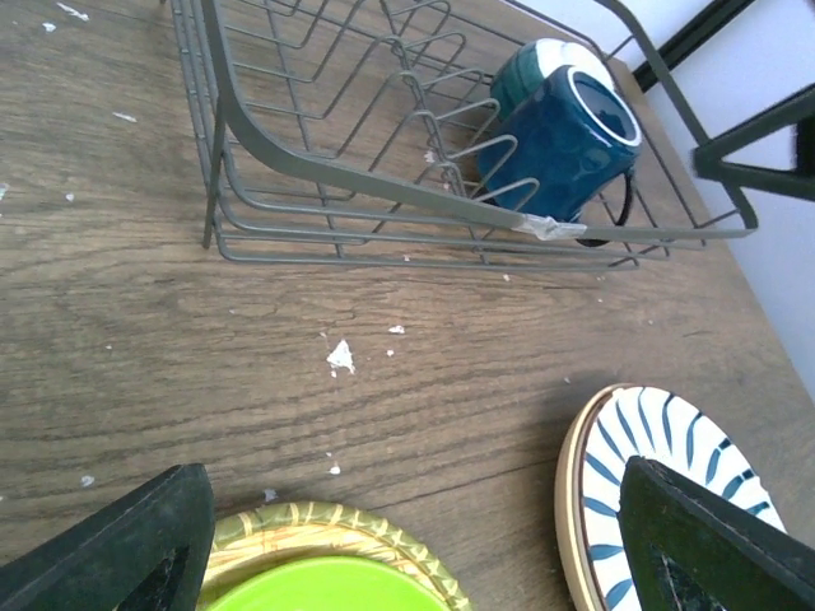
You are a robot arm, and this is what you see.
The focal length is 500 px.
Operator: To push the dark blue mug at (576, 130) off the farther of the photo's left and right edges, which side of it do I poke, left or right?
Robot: Right
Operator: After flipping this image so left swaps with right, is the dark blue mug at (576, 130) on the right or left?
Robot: Left
